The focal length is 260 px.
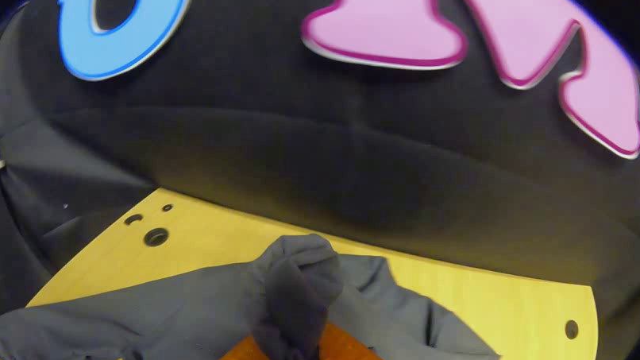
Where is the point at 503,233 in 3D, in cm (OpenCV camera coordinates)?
(27.4, 7.6, 29.7)

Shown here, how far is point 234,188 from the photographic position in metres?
0.411

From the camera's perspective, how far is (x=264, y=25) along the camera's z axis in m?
0.182

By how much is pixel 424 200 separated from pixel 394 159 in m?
0.083

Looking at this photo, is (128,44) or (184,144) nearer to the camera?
(128,44)

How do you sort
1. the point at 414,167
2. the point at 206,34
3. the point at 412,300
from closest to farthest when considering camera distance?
the point at 206,34 → the point at 414,167 → the point at 412,300

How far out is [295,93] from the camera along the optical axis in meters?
0.233

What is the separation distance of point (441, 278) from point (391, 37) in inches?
15.72

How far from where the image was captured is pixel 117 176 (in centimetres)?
47.0

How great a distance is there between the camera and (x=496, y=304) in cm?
31.2

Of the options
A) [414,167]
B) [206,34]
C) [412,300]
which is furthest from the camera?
[412,300]

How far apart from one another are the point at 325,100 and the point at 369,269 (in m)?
0.286

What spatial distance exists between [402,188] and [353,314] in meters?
0.183

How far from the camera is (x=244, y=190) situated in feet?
1.317

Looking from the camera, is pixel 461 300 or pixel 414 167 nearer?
pixel 414 167

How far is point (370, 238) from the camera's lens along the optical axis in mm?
408

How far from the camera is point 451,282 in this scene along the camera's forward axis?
1.183 feet

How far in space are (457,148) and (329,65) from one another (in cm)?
15.0

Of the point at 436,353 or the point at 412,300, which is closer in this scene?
the point at 436,353

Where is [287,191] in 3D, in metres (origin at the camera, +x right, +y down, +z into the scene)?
(-0.046, 0.018, 0.367)

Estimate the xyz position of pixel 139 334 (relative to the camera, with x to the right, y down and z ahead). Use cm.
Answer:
(-24.7, 23.7, 22.2)

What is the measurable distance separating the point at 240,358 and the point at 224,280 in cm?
26.6

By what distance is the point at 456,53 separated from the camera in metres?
0.155
